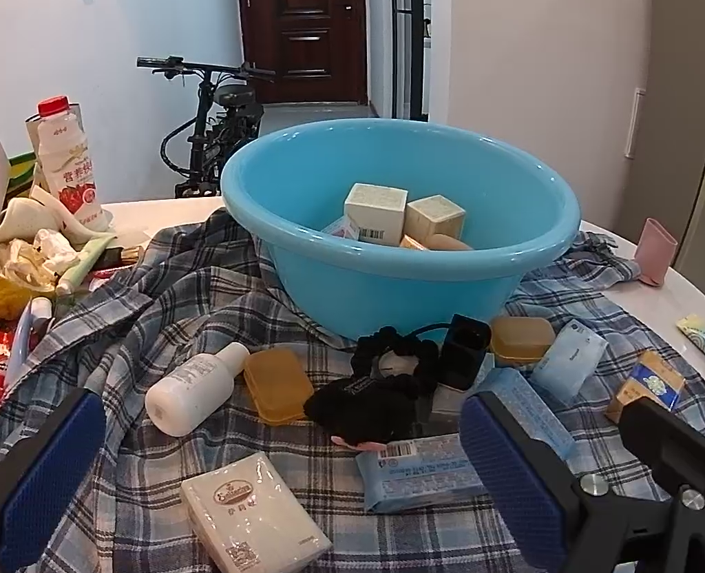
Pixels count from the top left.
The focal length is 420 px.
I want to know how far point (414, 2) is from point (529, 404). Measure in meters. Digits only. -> 2.49
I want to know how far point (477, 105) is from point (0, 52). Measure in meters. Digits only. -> 1.57
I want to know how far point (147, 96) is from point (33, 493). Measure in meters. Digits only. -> 1.90
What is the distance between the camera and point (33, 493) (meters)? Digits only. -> 0.06
